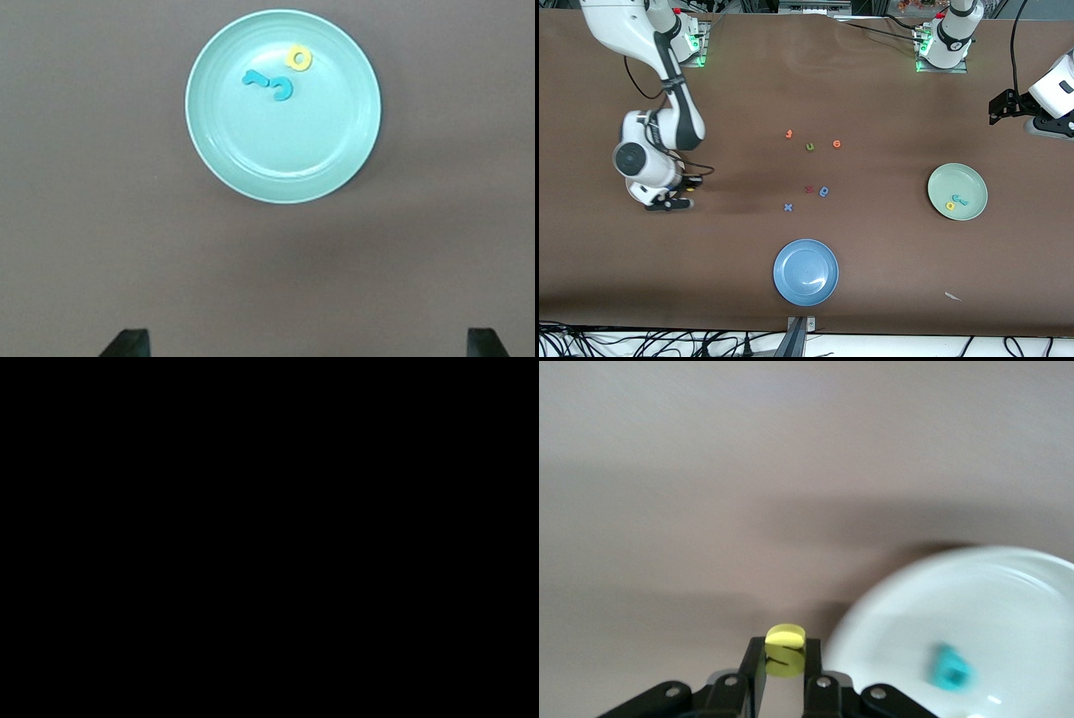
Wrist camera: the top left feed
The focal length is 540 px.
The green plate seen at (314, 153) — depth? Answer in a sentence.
The camera is separated from the green plate seen at (314, 153) by 57 centimeters.
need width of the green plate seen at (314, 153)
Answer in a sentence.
The estimated width of the green plate seen at (314, 153) is 20 centimeters.
